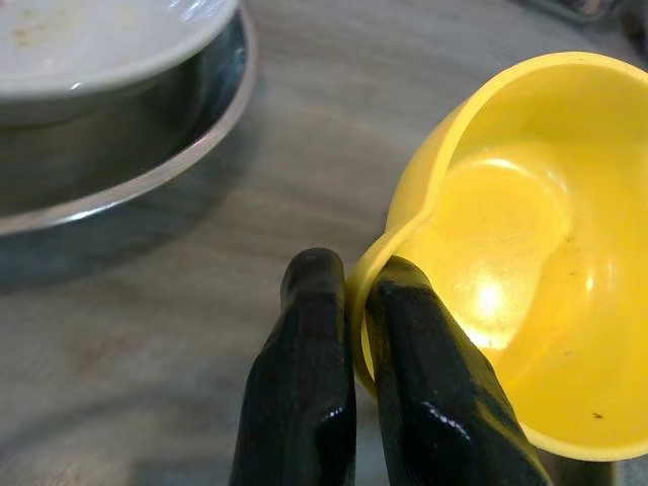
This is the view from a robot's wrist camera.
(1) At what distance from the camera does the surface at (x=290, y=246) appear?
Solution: 15.7 cm
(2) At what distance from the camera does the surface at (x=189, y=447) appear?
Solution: 12.0 cm
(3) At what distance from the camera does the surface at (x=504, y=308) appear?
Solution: 15.2 cm
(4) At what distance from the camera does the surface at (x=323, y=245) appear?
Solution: 16.1 cm
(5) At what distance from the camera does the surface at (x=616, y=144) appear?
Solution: 14.1 cm
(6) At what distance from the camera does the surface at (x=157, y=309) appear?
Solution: 13.3 cm
